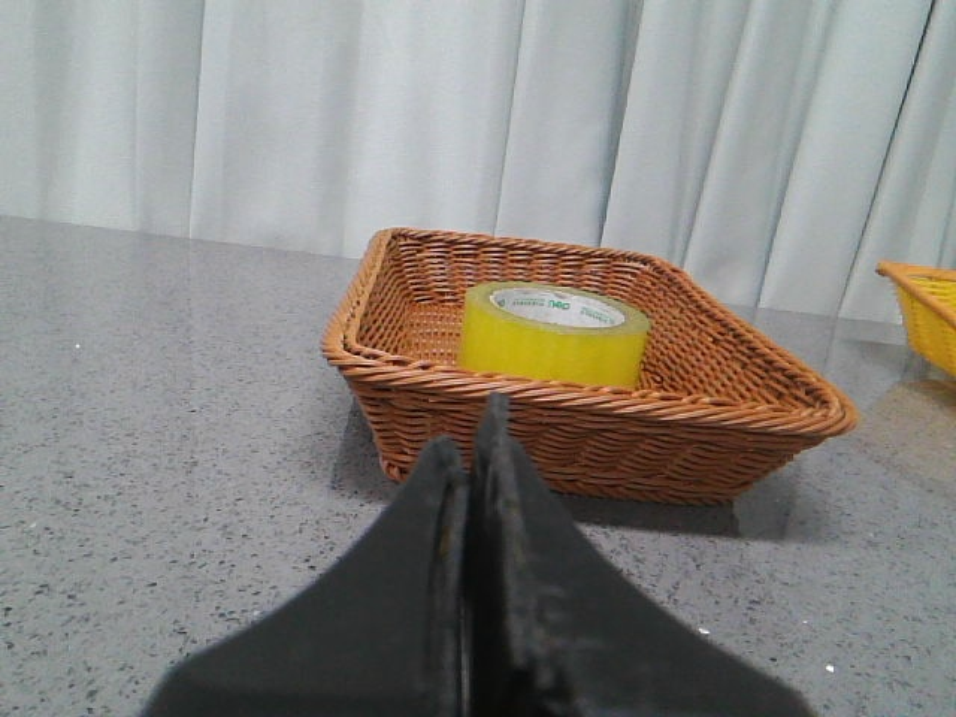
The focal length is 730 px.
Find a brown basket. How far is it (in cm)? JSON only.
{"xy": [725, 407], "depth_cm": 31.1}
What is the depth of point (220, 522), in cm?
29.6
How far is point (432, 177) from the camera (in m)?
0.764
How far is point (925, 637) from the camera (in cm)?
28.5
